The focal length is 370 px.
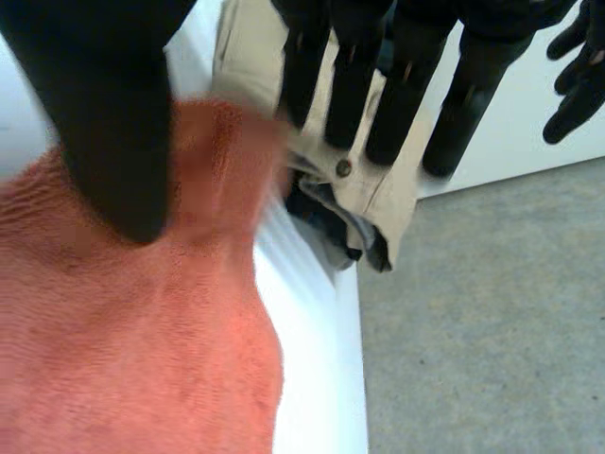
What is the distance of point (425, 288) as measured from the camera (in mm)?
700

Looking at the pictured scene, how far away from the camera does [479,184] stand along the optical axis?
793mm

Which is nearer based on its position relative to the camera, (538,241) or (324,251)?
(324,251)

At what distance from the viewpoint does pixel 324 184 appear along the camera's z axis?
404mm

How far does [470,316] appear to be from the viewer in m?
0.637

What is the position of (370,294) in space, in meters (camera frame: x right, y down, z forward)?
(0.140, 0.140, 0.738)

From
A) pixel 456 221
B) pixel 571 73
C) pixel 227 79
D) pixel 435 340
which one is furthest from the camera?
pixel 456 221

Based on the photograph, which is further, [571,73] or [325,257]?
[325,257]

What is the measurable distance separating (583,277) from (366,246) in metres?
0.419

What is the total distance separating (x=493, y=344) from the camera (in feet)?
1.946

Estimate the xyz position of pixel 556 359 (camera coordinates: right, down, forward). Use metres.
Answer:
(0.382, 0.202, 0.548)

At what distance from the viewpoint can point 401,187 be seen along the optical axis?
448mm

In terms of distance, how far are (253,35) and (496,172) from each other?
0.631 m

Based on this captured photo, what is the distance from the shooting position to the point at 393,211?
0.436 m

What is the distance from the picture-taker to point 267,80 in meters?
0.326

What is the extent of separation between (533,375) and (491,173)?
0.403 metres

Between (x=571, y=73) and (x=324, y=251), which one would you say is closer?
(x=571, y=73)

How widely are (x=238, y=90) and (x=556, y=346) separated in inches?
23.06

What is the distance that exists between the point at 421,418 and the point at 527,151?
1.777 ft

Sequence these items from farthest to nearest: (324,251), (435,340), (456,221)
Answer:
(456,221)
(435,340)
(324,251)

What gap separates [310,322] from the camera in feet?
1.396

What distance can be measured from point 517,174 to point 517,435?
0.495 metres

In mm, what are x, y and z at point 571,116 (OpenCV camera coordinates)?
(171, -67, 232)
